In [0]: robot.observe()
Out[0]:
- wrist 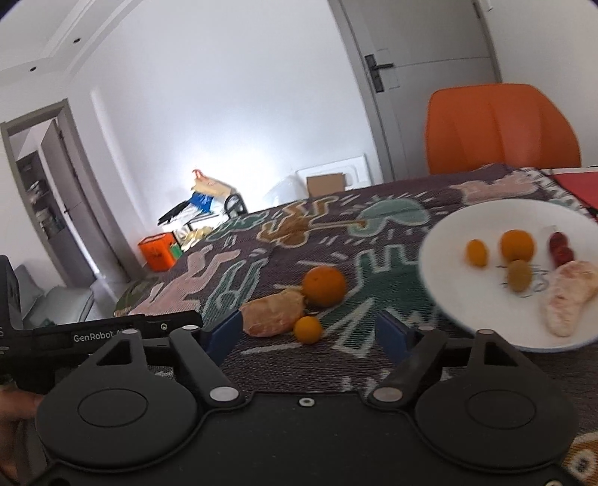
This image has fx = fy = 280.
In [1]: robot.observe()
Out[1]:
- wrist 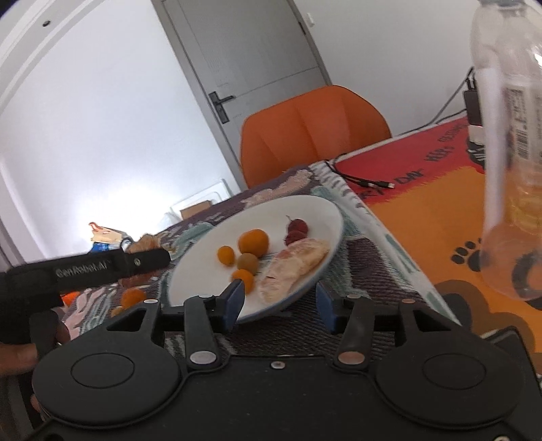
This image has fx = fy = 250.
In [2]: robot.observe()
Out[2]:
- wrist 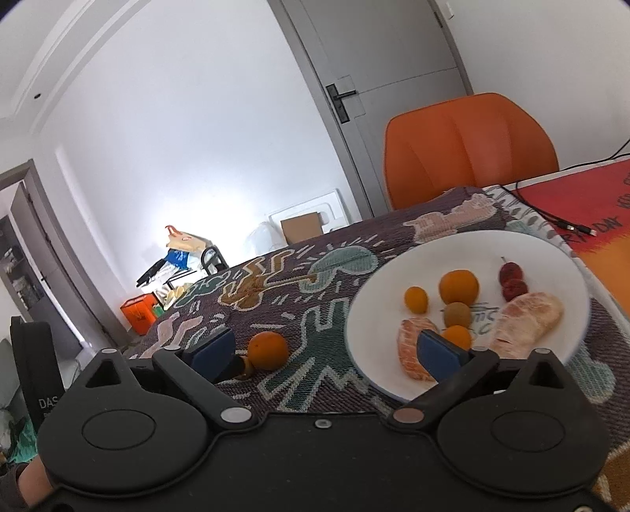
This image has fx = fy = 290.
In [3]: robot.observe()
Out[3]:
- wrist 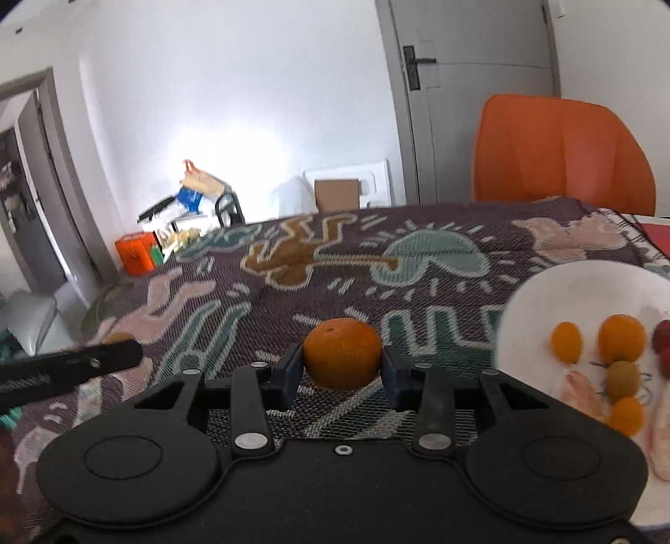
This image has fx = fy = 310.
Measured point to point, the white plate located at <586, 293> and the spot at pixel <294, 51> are 165.7 centimeters apart.
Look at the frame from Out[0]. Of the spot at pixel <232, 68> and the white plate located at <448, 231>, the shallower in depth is the white plate located at <448, 231>.
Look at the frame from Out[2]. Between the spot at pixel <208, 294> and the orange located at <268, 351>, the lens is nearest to the orange located at <268, 351>.
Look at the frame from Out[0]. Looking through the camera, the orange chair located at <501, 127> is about 57.5 centimeters away.
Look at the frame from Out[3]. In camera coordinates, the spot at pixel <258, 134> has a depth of 157.7 centimeters.
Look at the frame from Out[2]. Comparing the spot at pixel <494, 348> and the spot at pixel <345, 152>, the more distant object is the spot at pixel <345, 152>.
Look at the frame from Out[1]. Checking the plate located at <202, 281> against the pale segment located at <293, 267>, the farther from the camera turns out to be the plate.
